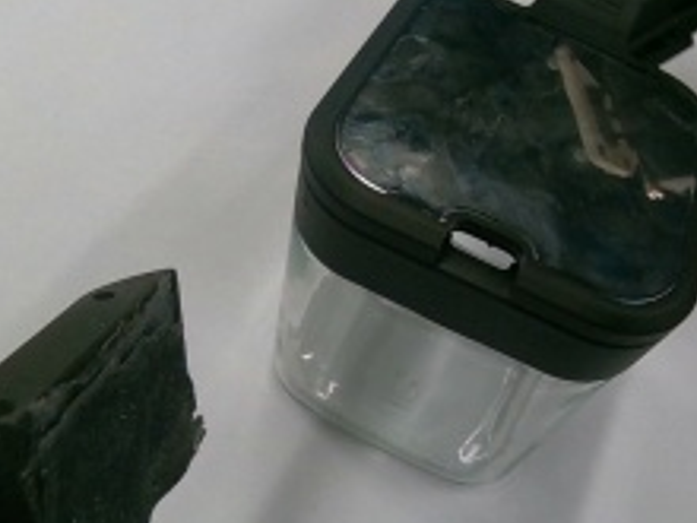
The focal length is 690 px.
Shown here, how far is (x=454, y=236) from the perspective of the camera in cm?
11.4

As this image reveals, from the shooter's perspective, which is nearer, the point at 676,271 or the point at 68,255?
the point at 676,271

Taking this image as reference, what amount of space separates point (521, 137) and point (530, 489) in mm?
94

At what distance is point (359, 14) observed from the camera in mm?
276

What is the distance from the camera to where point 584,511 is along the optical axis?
0.555ft

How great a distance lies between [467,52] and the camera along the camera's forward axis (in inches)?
5.46

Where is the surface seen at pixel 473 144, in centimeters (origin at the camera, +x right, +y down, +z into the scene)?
(2.3, -2.1, 12.5)

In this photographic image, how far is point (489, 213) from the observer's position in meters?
0.115

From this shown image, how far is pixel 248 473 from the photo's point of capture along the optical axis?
16.5cm

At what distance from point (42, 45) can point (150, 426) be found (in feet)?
0.658

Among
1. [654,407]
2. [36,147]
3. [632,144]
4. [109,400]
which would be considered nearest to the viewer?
[109,400]

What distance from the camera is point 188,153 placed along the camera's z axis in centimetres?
22.2

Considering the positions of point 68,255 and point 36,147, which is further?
point 36,147

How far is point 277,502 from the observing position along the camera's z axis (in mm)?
162

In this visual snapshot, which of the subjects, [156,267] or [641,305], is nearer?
[641,305]

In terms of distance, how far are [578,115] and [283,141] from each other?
0.388ft

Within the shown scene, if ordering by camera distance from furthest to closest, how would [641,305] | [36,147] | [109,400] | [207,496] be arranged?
[36,147] → [207,496] → [641,305] → [109,400]

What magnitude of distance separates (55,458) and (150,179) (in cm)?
16.0

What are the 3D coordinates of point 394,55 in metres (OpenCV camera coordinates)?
(0.009, -0.040, 0.134)

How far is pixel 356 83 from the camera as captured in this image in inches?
5.04

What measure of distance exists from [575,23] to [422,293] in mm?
75

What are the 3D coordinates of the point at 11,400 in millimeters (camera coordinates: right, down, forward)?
(-30, 13, 63)

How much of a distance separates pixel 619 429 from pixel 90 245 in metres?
0.156
